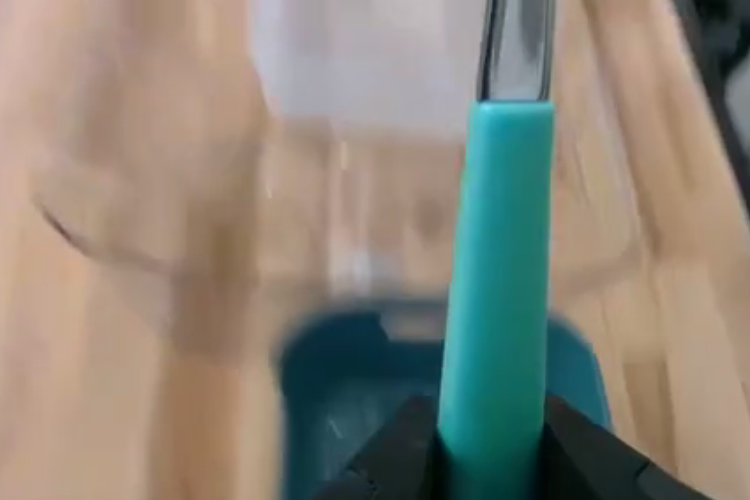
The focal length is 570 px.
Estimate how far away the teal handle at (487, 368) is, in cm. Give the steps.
Real span: about 1.6 cm
Endpoints: (443, 366), (543, 371)
Span in the image = sqrt((543 - 443)^2 + (371 - 366)^2) = 100 px
Depth = focal length * real span / span in the image = 570 * 1.6 / 100 = 9.1 cm
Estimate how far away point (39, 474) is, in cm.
26.8
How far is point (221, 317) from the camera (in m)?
0.321
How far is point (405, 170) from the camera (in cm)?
39.5
